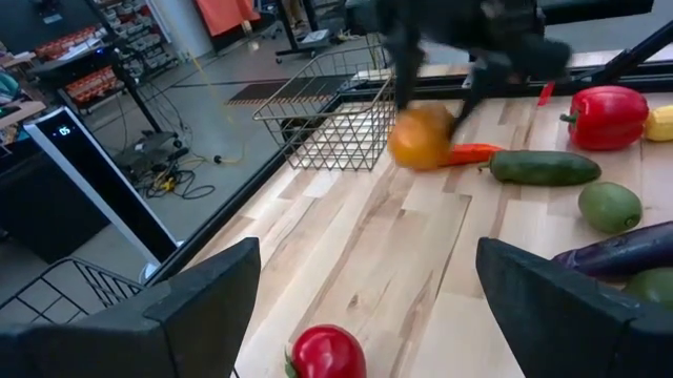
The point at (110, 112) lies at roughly 401 cm from the camera.
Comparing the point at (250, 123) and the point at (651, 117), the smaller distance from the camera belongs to the point at (651, 117).
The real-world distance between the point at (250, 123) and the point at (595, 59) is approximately 285 cm.
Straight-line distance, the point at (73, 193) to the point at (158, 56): 371 cm.
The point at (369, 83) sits 83 cm from the camera.
